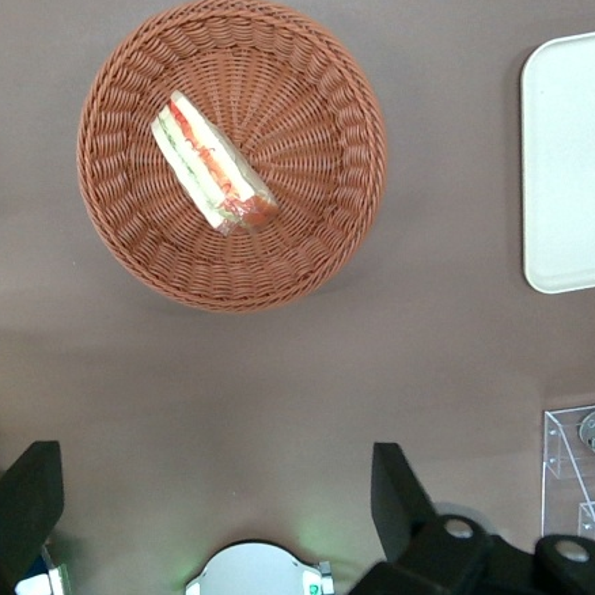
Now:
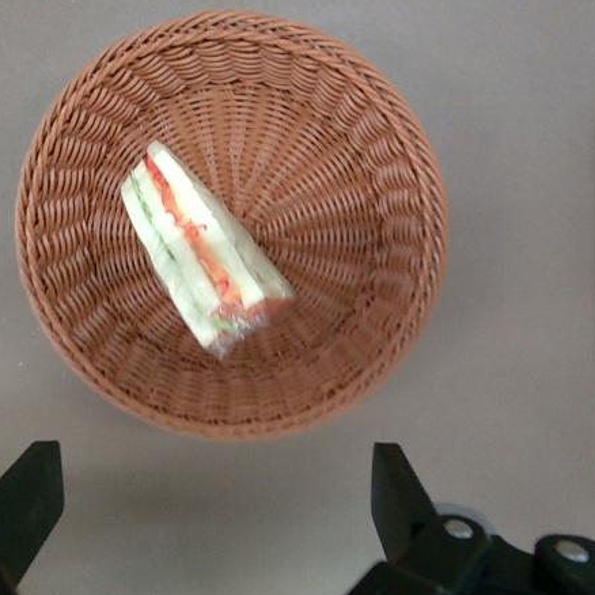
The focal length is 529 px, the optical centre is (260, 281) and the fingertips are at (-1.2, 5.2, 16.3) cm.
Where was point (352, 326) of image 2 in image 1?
[321, 230]
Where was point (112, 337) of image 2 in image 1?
[144, 239]
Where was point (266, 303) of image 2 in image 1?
[257, 200]
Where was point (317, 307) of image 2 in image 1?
[295, 216]
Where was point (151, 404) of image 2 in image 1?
[174, 285]
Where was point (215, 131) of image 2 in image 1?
[219, 83]
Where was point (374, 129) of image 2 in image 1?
[334, 81]
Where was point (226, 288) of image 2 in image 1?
[229, 189]
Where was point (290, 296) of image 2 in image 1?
[275, 205]
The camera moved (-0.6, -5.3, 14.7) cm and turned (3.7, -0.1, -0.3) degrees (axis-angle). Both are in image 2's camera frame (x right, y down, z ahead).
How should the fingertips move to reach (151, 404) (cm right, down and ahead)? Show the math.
Same point in image 1: (174, 285)
Lens distortion: small
Without the rotation = (174, 285) rotated by (-3.7, 0.1, 0.3) degrees = (175, 319)
Parallax in y = 319 - 404 = -85 px
Pixels from centre = 319 - 281 = 38 px
Depth = (focal length * move down - pixels from centre * move ahead) / parallax = (529 * (-5.3) - 38 * 14.7) / (-85) = (-2803.7 - 558.6) / (-85) = -3362.3 / (-85) = 39.6 cm
Right of the camera = (x - centre x) * depth / focal length = (151 - 260) * 39.6 / 529 = -8.2 cm
Down from the camera = (y - centre y) * depth / focal length = (404 - 281) * 39.6 / 529 = 9.2 cm
Offset = (right, down, depth) - fingertips = (-8.2, 9.2, 39.6) - (-1.2, 5.2, 16.3) = (-7.0, 4.0, 23.3) cm
Between the fingers? no
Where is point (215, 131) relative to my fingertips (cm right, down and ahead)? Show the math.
Same point in image 1: (219, 83)
Lens distortion: small, but the shift is too small to rely on once the turn is undone
Depth by eye: about 37.7 cm
Right of the camera = (x - centre x) * depth / focal length = (215 - 260) * 37.7 / 529 = -3.2 cm
Down from the camera = (y - centre y) * depth / focal length = (131 - 281) * 37.7 / 529 = -10.7 cm
Offset = (right, down, depth) - fingertips = (-3.2, -10.7, 37.7) - (-1.2, 5.2, 16.3) = (-2.0, -15.9, 21.4) cm
Between the fingers? no
